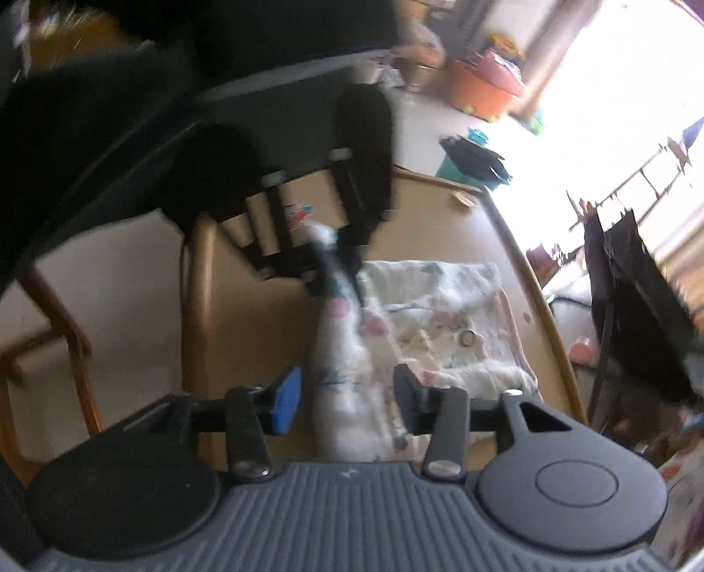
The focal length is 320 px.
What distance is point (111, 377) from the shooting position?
1.798ft

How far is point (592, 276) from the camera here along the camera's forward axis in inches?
25.06

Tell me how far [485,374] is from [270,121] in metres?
0.236

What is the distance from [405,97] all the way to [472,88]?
52.3cm

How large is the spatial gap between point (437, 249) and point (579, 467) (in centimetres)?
31.6

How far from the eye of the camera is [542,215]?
4.943ft

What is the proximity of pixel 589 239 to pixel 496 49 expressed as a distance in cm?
240.4

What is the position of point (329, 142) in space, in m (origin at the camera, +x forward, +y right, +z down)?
(0.155, -0.009, -0.078)

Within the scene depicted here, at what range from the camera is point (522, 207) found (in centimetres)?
145.9

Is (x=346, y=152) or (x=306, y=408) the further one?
(x=306, y=408)

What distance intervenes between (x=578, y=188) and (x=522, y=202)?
105.6 cm

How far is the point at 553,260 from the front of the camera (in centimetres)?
113.5

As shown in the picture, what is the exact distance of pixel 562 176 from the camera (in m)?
2.039

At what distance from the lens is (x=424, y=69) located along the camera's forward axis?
67.00 inches

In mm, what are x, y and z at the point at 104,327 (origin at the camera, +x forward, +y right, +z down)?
(595, -554, 75)

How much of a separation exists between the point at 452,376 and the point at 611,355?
0.704m

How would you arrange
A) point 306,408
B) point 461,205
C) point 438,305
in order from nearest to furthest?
point 306,408
point 438,305
point 461,205

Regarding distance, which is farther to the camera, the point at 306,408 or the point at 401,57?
the point at 401,57

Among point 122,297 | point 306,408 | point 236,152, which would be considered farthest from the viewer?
point 122,297

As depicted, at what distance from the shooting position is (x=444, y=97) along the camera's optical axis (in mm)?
1959

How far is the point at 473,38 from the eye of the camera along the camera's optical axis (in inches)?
74.38

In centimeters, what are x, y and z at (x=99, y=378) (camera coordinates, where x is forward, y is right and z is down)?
(53.4, -52.8, 17.9)

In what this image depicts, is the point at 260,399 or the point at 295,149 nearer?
the point at 260,399
